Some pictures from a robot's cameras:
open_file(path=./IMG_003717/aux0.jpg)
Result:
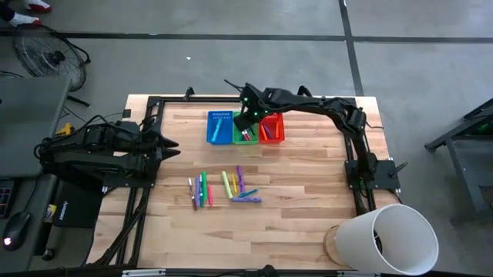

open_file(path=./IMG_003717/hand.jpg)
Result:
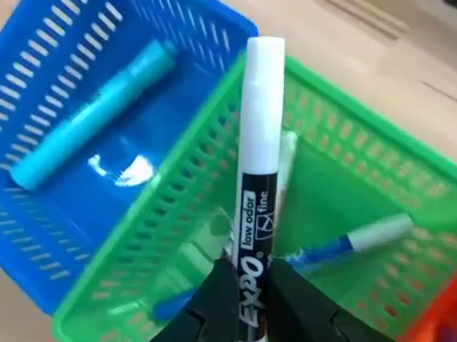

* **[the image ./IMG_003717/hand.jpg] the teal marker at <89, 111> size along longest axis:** 5 inches
